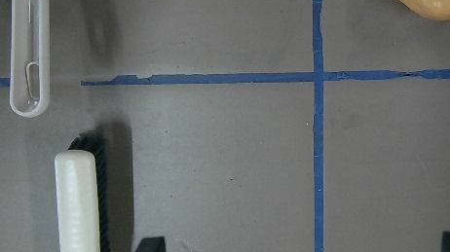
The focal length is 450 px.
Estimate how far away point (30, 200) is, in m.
0.49
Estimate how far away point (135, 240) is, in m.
0.49
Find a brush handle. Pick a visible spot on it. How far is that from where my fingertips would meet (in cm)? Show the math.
Where the fingertips would meet: at (300, 244), depth ≈ 16.0 cm
Brush handle: at (75, 164), depth ≈ 43.1 cm
Forward = object depth − fingertip depth = 43.1 − 16.0 = 27.1 cm
Right of the fingertips ≈ -19.4 cm
Down from the fingertips ≈ 2.2 cm
Straight-line distance = √(forward² + right² + down²) = √(27.1² + (-19.4)² + 2.2²) = 33.4 cm
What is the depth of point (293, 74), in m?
0.47
